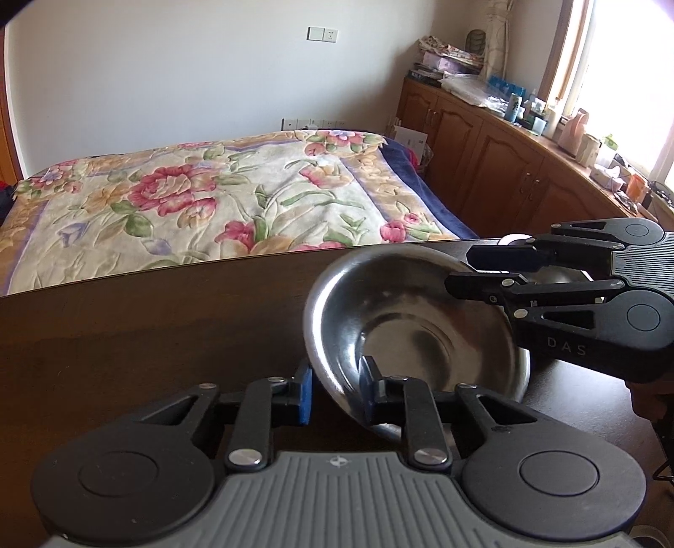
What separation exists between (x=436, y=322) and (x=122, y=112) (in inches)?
78.22

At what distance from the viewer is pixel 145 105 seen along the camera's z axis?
128.5 centimetres

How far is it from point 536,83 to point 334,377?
6.406ft

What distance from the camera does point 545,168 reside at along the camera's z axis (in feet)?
3.333

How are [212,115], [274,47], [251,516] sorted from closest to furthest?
[251,516]
[274,47]
[212,115]

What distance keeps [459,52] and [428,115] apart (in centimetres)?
48.4

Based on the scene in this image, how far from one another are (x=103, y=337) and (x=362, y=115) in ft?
6.870

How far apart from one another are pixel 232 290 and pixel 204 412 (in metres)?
0.148

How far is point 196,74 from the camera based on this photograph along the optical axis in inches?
50.82

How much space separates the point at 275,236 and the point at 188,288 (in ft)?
1.672

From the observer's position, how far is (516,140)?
43.72 inches

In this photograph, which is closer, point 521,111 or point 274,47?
point 521,111

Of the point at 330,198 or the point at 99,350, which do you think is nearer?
the point at 99,350

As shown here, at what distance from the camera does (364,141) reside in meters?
1.121

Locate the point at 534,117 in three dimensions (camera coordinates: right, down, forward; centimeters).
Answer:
(98.3, -88.9, 118.2)

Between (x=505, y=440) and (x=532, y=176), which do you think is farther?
(x=532, y=176)

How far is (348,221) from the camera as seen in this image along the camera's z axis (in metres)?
0.778

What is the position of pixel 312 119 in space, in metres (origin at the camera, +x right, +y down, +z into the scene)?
(-0.180, -1.101, 1.768)

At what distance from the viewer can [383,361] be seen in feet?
0.604

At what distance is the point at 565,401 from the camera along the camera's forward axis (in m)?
0.194

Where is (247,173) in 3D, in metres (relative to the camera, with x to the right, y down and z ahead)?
(-0.286, -0.368, 0.885)

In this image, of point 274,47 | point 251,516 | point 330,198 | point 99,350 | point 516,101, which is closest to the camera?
point 251,516

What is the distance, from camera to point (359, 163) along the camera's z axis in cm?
102.3
